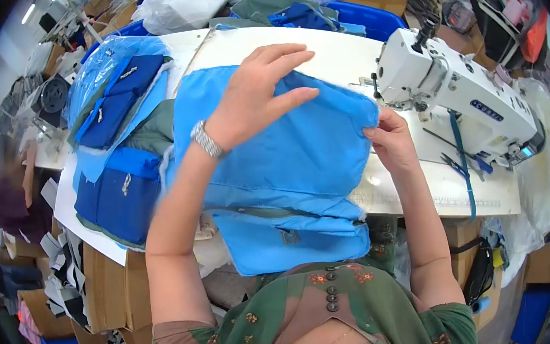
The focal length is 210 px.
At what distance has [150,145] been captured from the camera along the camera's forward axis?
378 mm

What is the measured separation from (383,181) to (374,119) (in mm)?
181

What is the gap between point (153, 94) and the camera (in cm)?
40.7

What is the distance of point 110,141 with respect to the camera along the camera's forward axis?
33.1 cm

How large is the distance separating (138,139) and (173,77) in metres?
0.196

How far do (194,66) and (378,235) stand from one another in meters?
0.692

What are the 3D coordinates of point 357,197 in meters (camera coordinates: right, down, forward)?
(0.152, 0.046, 0.355)

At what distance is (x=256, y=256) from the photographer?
0.455 meters

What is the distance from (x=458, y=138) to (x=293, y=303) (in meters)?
0.539

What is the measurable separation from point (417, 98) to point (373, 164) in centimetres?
16.5

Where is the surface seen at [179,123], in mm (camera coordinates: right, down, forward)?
(-153, -79, 299)

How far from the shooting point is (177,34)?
51.4 centimetres

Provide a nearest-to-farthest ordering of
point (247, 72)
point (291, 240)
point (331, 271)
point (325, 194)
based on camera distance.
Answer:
point (247, 72) → point (331, 271) → point (325, 194) → point (291, 240)

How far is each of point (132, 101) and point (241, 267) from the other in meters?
0.481

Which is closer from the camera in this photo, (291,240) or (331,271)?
(331,271)

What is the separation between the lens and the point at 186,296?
19.8cm

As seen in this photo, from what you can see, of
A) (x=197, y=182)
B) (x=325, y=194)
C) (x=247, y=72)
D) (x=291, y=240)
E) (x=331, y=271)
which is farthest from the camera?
(x=291, y=240)

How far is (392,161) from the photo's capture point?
0.869 ft

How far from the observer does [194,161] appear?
0.202 metres

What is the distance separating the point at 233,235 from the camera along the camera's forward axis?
458mm

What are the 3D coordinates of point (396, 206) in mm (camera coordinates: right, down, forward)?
(237, 65, 346)

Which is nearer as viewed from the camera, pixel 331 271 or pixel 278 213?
pixel 331 271

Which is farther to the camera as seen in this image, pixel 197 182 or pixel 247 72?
pixel 197 182
